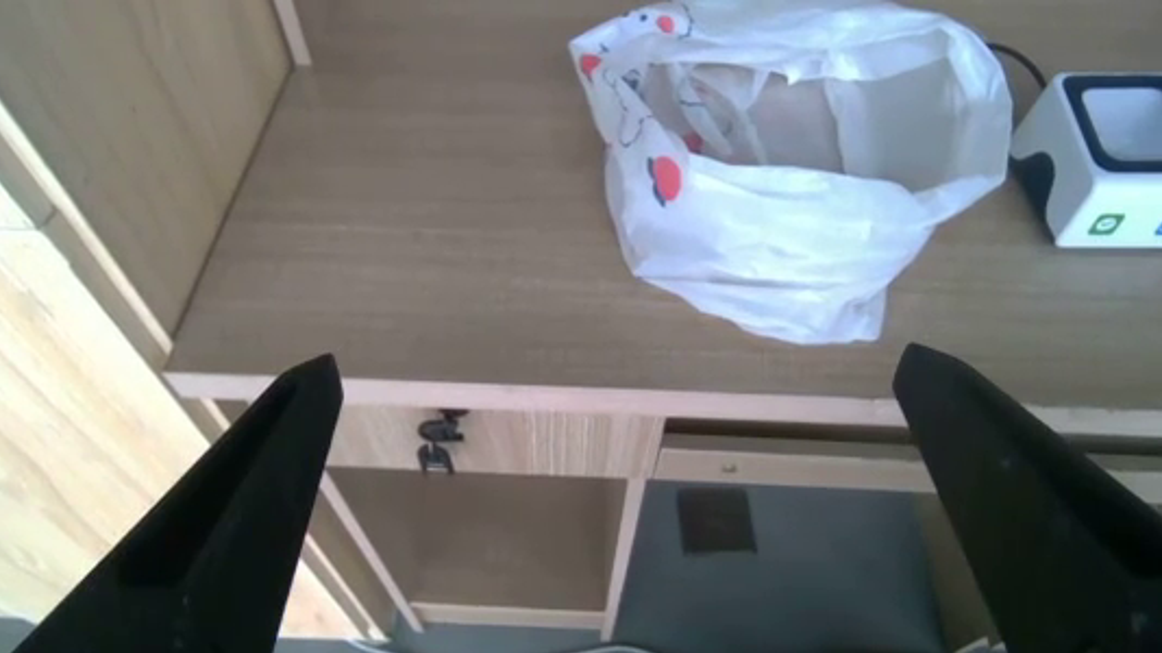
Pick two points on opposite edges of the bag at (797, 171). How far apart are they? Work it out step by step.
True span ≈ 25.3 cm
Edges: (606, 171), (1004, 171)
Span in the image = 1004 − 606 = 398 px
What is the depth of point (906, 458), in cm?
50.0
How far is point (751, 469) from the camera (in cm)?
54.0
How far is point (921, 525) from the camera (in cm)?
112.5
